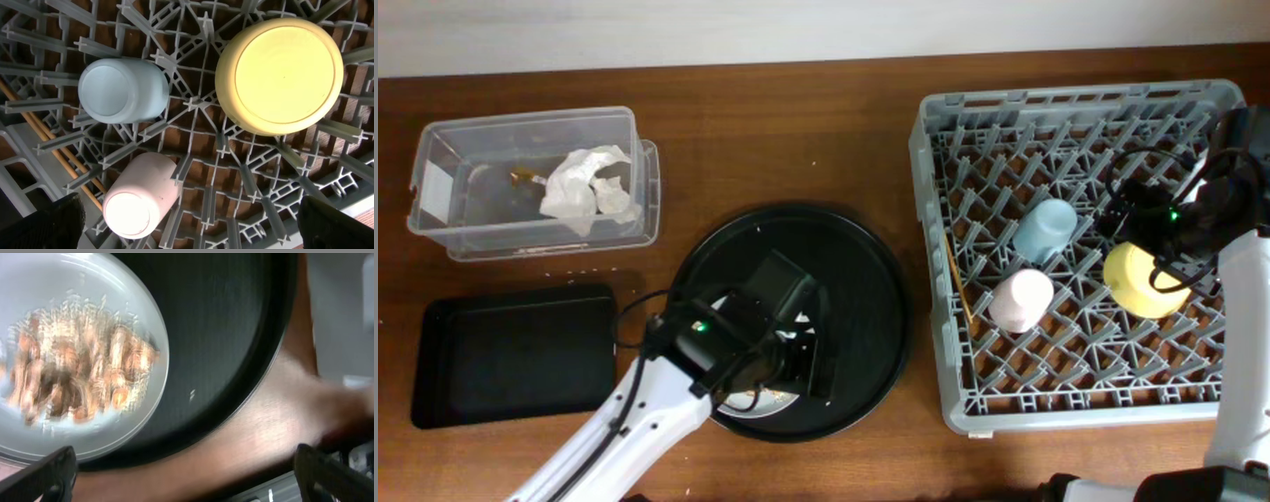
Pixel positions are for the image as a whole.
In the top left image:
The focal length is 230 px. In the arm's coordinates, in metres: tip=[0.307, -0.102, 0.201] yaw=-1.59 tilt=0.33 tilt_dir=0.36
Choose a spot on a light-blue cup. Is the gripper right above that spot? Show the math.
Light-blue cup: at (123, 90)
Going straight down, the gripper lands at: (209, 132)
Gap right in the image ≈ -0.071 m
Gap up in the image ≈ 0.051 m
Image right, in the arm's axes = (cos(yaw), sin(yaw)) = (cos(-1.59), sin(-1.59)) = (-0.019, -1.000)
Image up, in the arm's axes = (-sin(yaw), cos(yaw)) = (1.000, -0.019)
Move = gap right × image right + gap up × image up = -0.071 × (-0.019, -1.000) + 0.051 × (1.000, -0.019) = (0.052, 0.070) m
Target = tip + move = (0.307, -0.102) + (0.052, 0.070) = (0.359, -0.032) m
Length of the move = √(0.052² + 0.070²) = 0.087 m
Lined up (within 0.02 m)? 0.087 ≥ 0.02, so no
